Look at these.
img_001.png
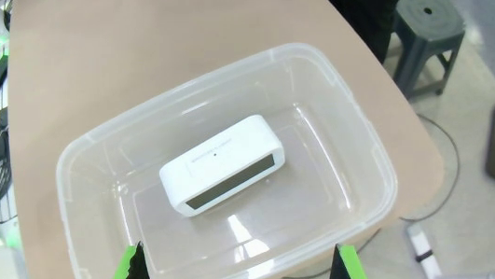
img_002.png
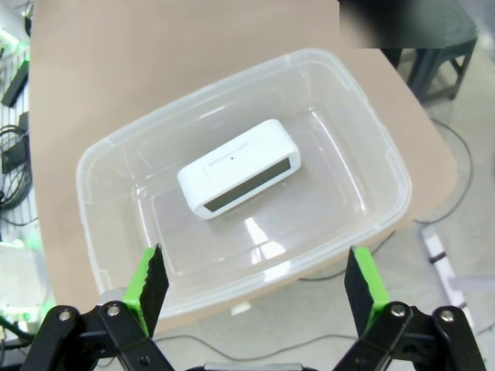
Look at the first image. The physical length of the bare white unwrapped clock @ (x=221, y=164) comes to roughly 13.3 centimeters.
